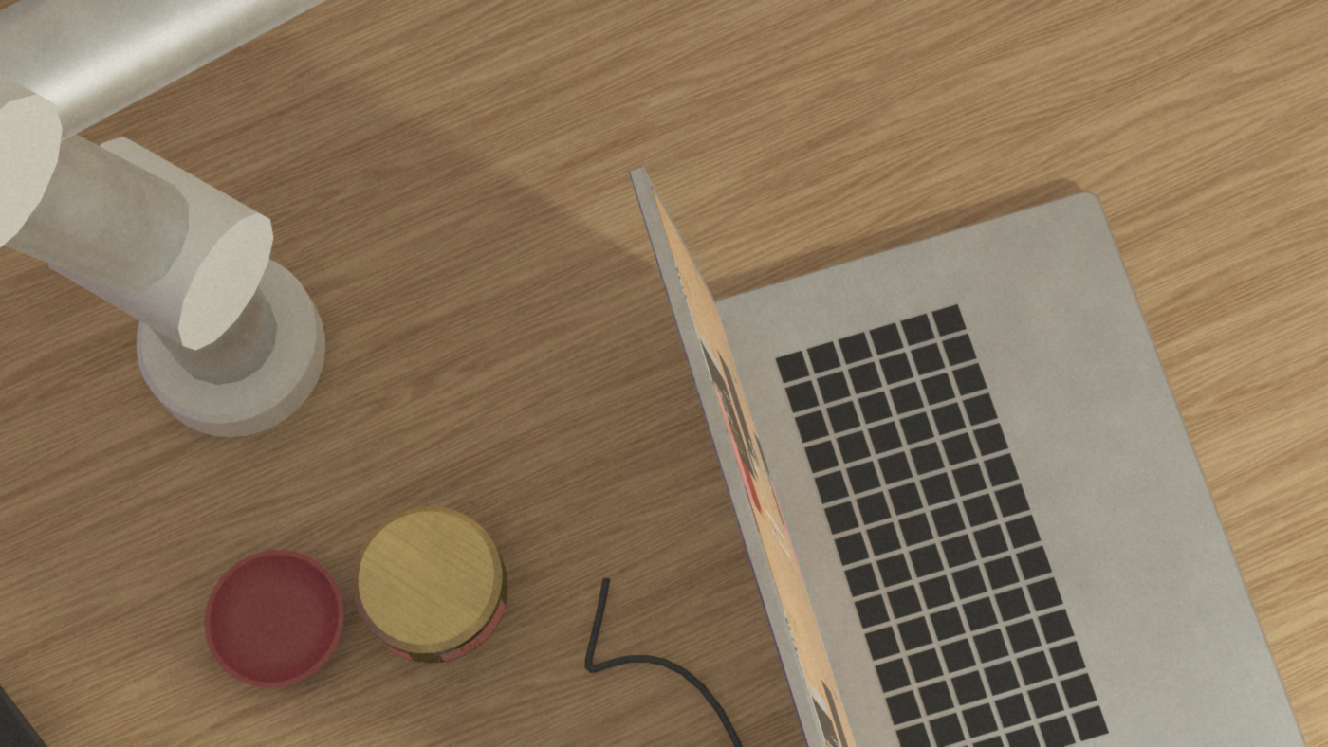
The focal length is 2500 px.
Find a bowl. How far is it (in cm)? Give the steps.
Position in the image: (273, 618)
Edge pixels: (223, 669), (324, 568)
Apparent size = √((324 − 223)² + (669 − 568)²) = 143 px
Physical size ≈ 8.0 cm
Depth = focal length × physical size ÷ apparent size = 2500 × 8.0 ÷ 143 = 139.9 cm
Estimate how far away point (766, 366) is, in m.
1.452
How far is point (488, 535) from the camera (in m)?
1.413
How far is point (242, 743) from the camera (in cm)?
141.5
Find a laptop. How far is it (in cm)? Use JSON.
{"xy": [975, 495], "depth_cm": 141.8}
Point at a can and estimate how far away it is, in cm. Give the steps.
Position in the image: (431, 584)
Edge pixels: (390, 518), (470, 652)
Apparent size = √((470 − 390)² + (652 − 518)²) = 156 px
Physical size ≈ 8.9 cm
Depth = focal length × physical size ÷ apparent size = 2500 × 8.9 ÷ 156 = 142.6 cm
